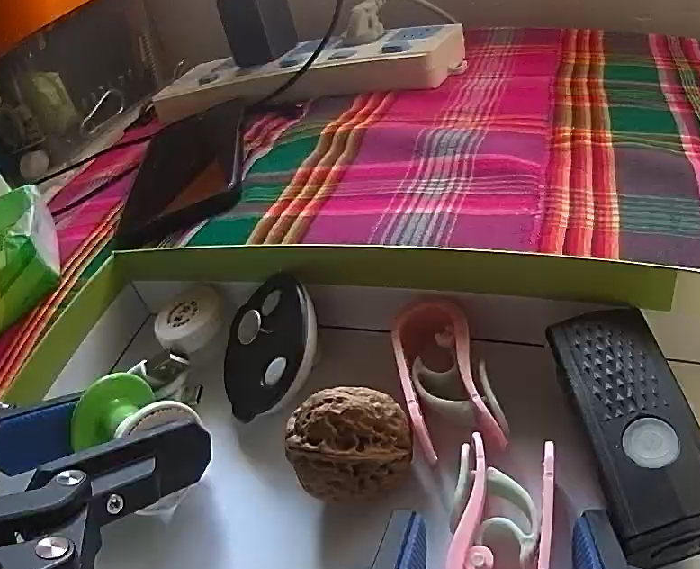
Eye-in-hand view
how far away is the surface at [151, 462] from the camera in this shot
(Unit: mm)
Its depth is about 130 mm.

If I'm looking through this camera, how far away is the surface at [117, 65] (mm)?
It's 533 mm away.

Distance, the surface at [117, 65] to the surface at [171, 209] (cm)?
~35.6 cm

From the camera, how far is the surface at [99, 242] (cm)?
Maybe 31.5 cm.

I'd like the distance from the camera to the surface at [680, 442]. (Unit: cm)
Somewhere near 10.0 cm.

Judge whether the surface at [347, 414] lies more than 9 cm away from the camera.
yes

